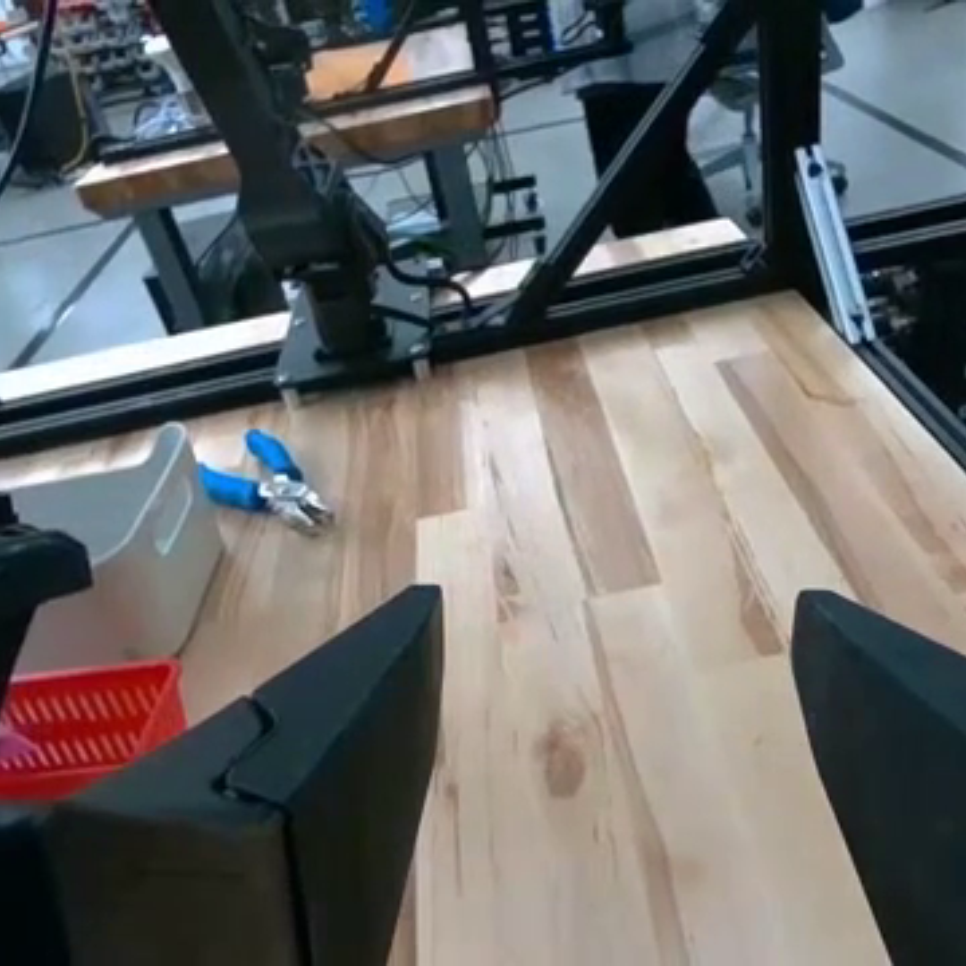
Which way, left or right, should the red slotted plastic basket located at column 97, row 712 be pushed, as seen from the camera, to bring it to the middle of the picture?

right

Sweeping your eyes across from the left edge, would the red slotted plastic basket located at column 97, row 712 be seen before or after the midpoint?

before

